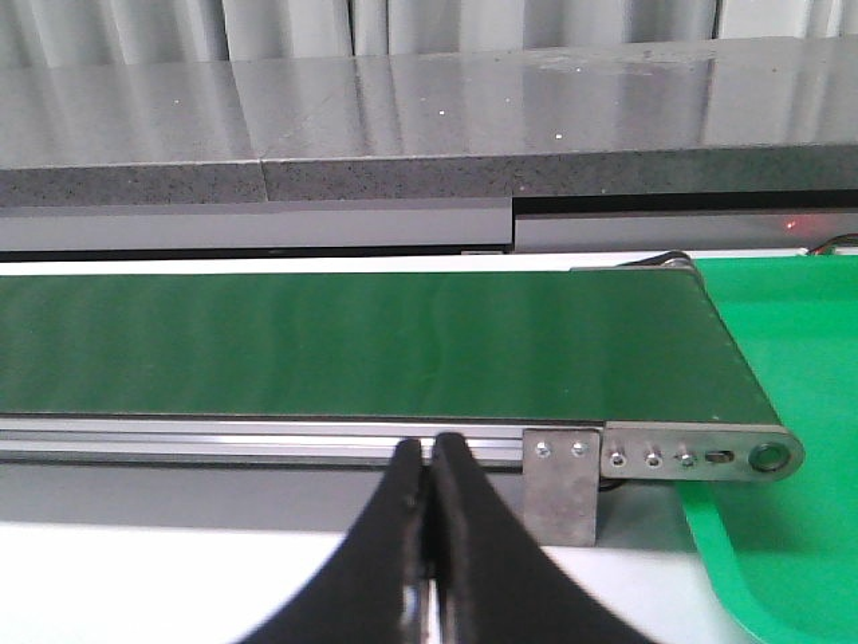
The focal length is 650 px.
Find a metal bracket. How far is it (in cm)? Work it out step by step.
Pixel: (558, 456)
Edge pixels: (524, 486), (598, 486)
Size in the image = 598 - 524 = 74 px
Physical size ≈ 3.2 cm
Distance from the camera = focal length * physical size / size in the image = 650 * 3.2 / 74 = 28.1 cm
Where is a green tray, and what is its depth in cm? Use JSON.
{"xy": [779, 544], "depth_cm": 30.1}
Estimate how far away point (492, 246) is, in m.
0.61
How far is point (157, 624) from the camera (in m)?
0.29
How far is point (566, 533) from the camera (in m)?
0.31
